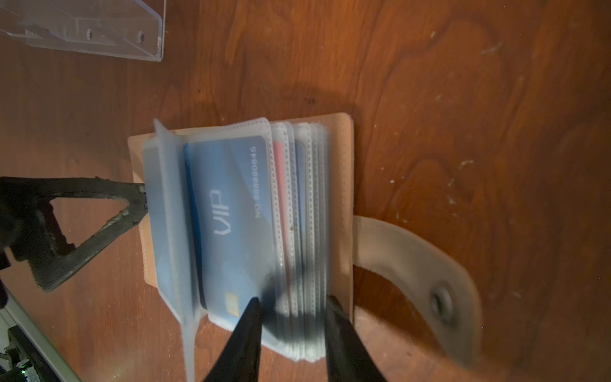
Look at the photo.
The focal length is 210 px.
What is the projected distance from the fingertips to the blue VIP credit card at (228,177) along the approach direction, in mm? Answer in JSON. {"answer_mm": 18}
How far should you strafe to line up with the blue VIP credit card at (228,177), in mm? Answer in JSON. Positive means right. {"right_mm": -28}
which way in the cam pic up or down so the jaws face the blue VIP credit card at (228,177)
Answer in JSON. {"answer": "up"}
